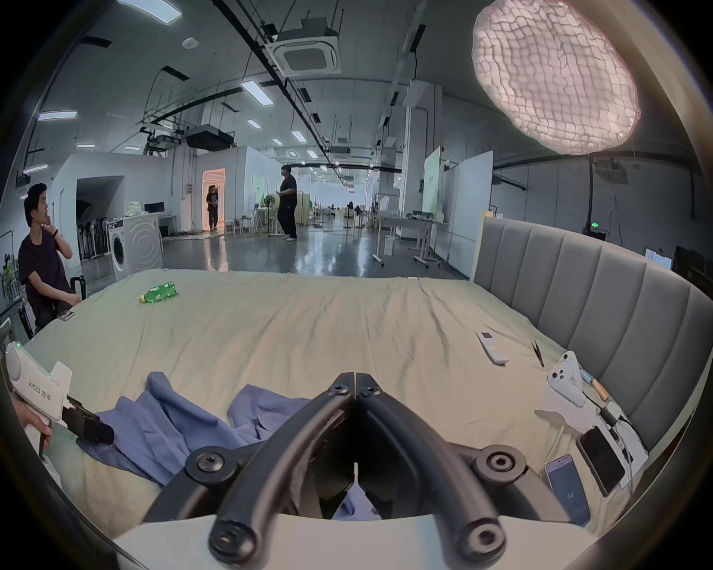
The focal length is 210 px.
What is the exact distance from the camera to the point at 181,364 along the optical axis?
327 millimetres

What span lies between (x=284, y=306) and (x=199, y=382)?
367 mm

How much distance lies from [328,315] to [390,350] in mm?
226

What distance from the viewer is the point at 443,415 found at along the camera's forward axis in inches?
11.72

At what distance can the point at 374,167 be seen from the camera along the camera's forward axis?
6.491 metres

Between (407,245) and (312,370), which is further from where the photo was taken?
(407,245)

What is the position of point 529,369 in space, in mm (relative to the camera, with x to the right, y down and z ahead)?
(428, 210, 380)

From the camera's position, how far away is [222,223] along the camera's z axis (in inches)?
237.50

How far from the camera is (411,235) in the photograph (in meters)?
5.489

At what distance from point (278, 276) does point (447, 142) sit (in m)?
7.520

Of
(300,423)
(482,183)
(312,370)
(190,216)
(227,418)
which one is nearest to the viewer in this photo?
(300,423)

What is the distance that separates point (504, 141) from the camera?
519.2 centimetres

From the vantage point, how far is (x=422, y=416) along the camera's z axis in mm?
297

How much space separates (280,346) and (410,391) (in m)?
0.297

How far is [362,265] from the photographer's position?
3.125 meters

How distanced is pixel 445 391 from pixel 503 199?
9.232 metres

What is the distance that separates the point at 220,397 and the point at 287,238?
5079 millimetres

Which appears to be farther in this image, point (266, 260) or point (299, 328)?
point (266, 260)

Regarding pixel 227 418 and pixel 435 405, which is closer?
pixel 227 418

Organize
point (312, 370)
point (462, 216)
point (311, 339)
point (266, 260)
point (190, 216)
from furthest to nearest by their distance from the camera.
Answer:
point (190, 216) > point (266, 260) > point (462, 216) > point (311, 339) > point (312, 370)

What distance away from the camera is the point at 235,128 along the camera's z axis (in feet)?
16.845

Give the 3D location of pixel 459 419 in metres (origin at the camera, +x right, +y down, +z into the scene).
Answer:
(0.176, 0.229, 0.285)

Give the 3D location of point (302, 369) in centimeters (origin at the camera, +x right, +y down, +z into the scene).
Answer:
(-10.8, 16.9, 39.0)
